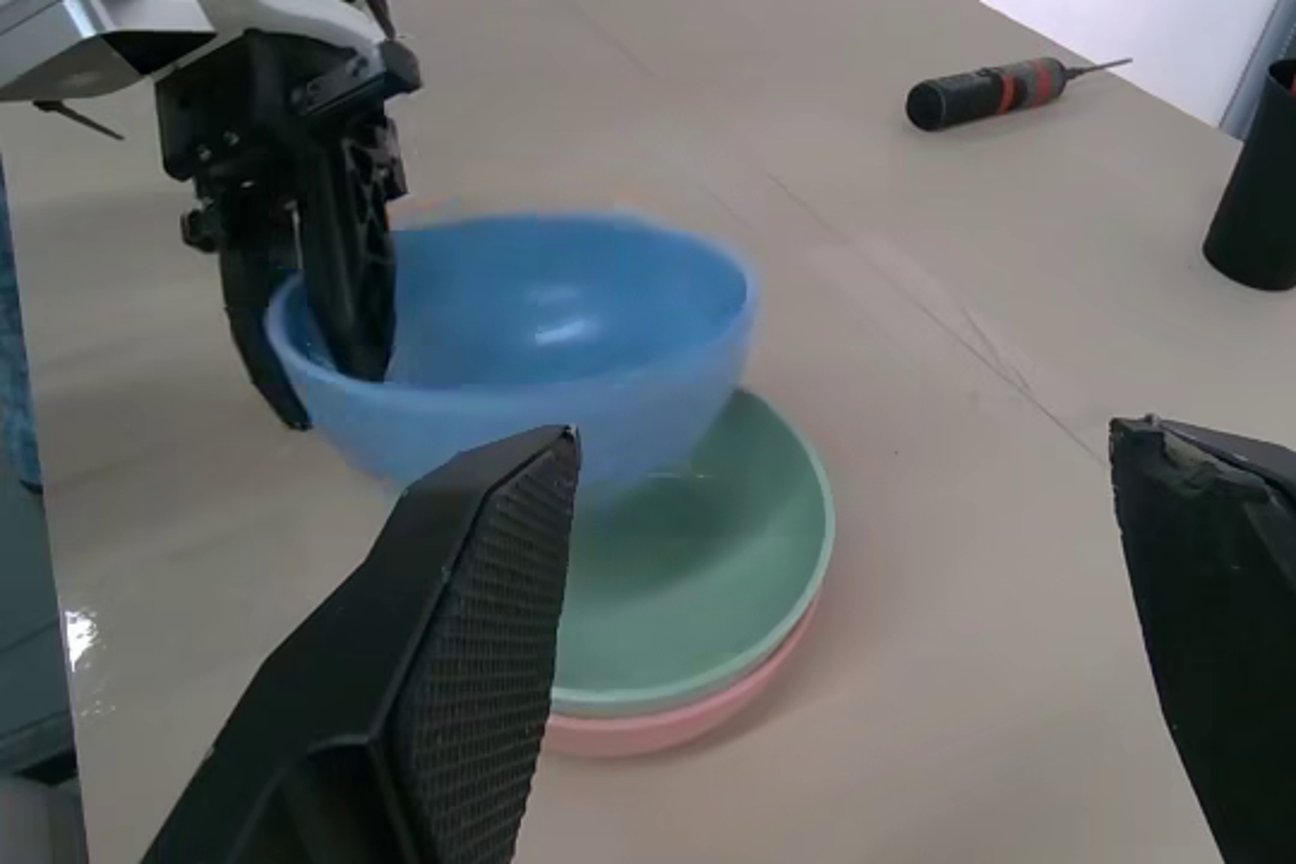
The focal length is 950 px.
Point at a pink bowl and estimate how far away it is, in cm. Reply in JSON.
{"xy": [654, 730], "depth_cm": 26.0}
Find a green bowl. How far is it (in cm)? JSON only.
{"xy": [702, 567], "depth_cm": 33.4}
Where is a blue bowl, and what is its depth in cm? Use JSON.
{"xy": [601, 322], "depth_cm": 34.2}
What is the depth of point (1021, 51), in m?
0.811
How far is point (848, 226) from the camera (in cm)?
54.9
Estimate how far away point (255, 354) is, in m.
0.302
